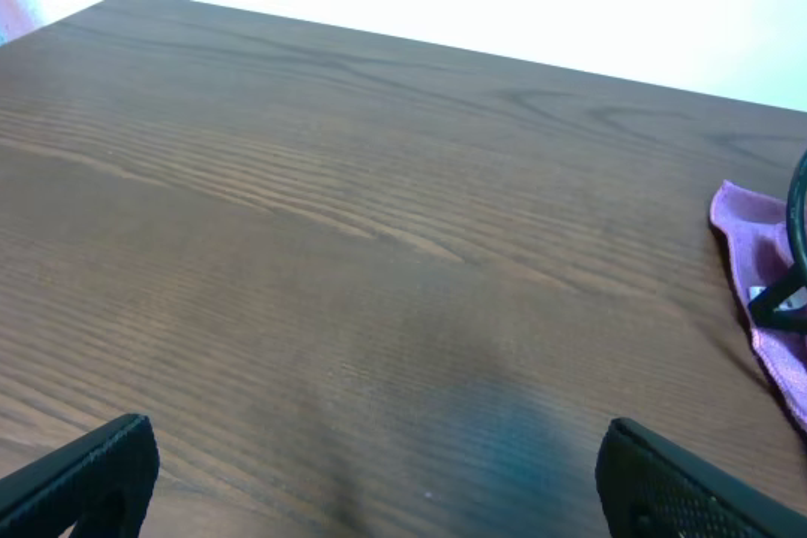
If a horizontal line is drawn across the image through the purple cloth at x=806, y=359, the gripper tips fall below it.
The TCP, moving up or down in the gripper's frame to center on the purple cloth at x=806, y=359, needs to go 91 millimetres down.
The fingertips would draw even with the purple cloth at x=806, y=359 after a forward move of 148 millimetres.
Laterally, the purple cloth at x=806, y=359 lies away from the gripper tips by 242 millimetres right.
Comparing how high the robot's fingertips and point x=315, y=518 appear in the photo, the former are higher.
